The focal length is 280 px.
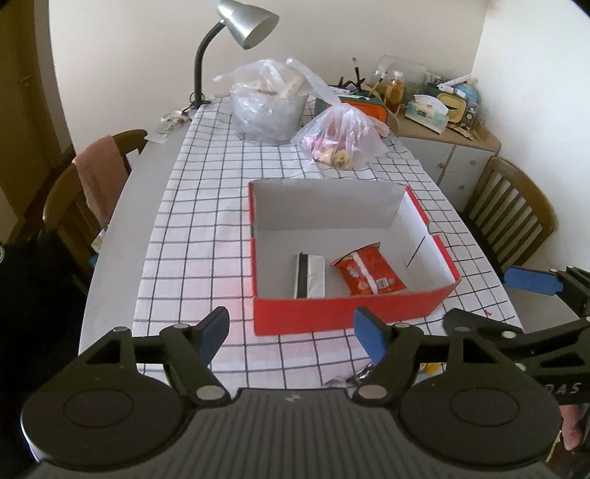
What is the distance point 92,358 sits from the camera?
6.5cm

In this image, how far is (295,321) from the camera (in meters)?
0.33

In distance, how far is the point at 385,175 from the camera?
653 mm

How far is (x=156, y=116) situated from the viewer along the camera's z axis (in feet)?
2.95

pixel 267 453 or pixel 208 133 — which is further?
pixel 208 133

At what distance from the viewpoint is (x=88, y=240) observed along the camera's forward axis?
652mm

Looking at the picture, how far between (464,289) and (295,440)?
0.51 meters

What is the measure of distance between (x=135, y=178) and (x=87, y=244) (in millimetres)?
290

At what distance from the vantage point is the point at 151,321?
349mm

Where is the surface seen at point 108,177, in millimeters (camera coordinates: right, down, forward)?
(-540, -200, 664)

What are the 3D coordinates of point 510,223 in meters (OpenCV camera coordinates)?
(0.918, -0.096, 0.894)

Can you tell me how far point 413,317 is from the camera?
1.268 ft

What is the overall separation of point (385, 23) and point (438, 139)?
1.704ft

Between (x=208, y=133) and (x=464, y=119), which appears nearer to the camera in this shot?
(x=208, y=133)

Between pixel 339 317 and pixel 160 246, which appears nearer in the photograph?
pixel 339 317

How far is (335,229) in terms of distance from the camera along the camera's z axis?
50.3 centimetres

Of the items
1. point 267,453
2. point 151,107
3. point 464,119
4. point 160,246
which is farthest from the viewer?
point 464,119

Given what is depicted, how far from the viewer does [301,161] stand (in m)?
0.65

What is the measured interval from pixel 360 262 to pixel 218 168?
39.0 centimetres

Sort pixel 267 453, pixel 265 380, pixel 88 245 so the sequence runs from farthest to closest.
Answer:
pixel 88 245
pixel 265 380
pixel 267 453

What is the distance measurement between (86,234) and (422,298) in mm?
839

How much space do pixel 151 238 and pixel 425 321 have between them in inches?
19.06

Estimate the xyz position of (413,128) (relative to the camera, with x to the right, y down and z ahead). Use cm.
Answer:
(43.8, -42.5, 86.5)
